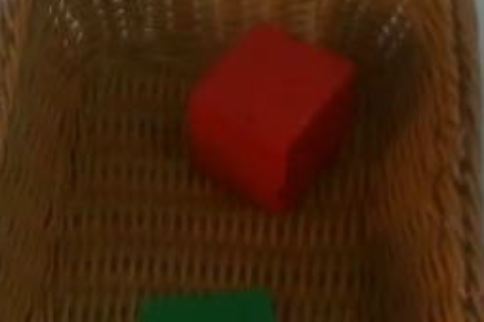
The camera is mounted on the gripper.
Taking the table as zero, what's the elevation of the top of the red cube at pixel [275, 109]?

2.5 inches

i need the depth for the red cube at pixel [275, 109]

18.1 inches

